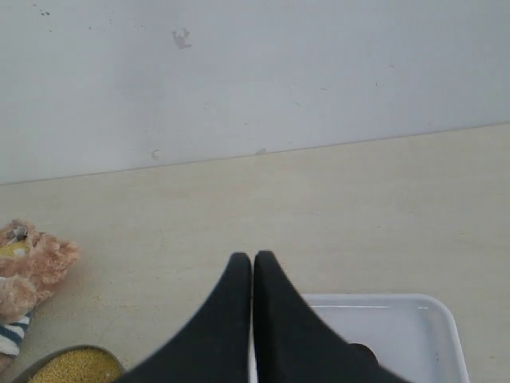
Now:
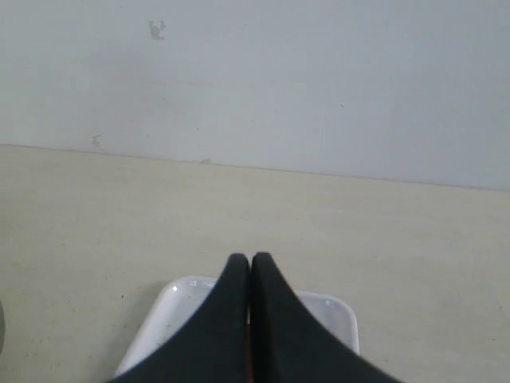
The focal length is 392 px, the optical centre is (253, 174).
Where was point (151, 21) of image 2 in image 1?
[174, 32]
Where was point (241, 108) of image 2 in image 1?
[285, 94]
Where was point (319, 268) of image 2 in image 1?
[404, 262]
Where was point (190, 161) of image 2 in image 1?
[246, 155]
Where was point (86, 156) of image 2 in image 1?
[149, 170]
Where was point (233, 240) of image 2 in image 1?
[310, 243]
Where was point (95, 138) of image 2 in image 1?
[152, 153]
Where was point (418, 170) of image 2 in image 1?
[493, 113]
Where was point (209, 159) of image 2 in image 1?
[264, 149]
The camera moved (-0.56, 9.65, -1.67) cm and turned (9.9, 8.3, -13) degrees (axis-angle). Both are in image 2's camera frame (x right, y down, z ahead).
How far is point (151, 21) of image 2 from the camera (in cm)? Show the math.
Same point in image 1: (174, 32)
Lens distortion: small
With the camera's turn undone = (174, 32) rotated by (-9.9, -8.3, 13) degrees = (145, 81)
Parallax in y = 81 − 21 = 60 px
Pixels from centre = 81 − 174 = -93 px
Depth = (focal length × move down − pixels from centre × move ahead) ÷ parallax = (392 × 9.65 − (-93) × (-1.67)) ÷ 60 = (3782.8 − 155.31) ÷ 60 = 3627.49 ÷ 60 = 60.5 cm
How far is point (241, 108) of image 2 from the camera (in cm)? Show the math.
Same point in image 1: (285, 94)
Lens distortion: small
With the camera's turn undone = (285, 94) rotated by (-9.9, -8.3, 13) degrees = (238, 165)
Parallax in y = 165 − 108 = 57 px
Pixels from centre = 165 − 174 = -9 px
Depth = (focal length × move down − pixels from centre × move ahead) ÷ parallax = (392 × 9.65 − (-9) × (-1.67)) ÷ 57 = (3782.8 − 15.03) ÷ 57 = 3767.77 ÷ 57 = 66.1 cm
